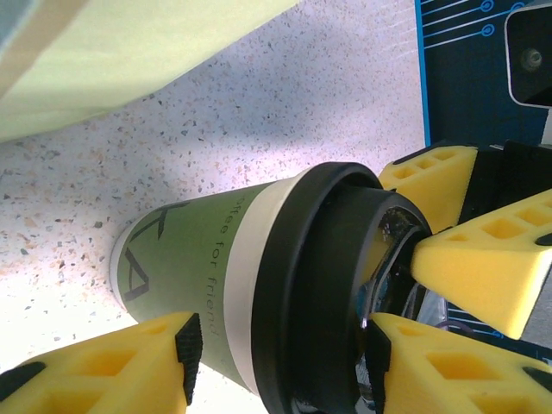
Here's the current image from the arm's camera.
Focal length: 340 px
the point at (354, 382) distance from the point at (538, 90) (mm) = 155
farther item, the point at (530, 285) vs the point at (178, 147) = point at (178, 147)
distance from the point at (60, 180) to the point at (178, 147) (mm) = 65
est. distance the point at (450, 158) to the point at (530, 285) (mm) = 79
range to the point at (538, 90) (mm) = 152
